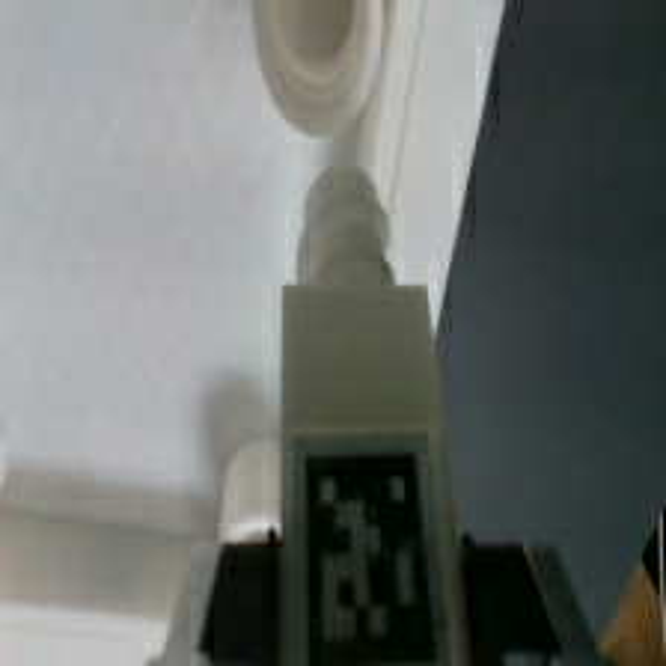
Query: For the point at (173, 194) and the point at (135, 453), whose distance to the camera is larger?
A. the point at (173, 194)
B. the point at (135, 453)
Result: B
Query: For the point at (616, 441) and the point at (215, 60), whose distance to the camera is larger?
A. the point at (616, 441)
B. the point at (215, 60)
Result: A
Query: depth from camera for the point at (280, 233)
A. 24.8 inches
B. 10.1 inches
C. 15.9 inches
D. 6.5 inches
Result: D
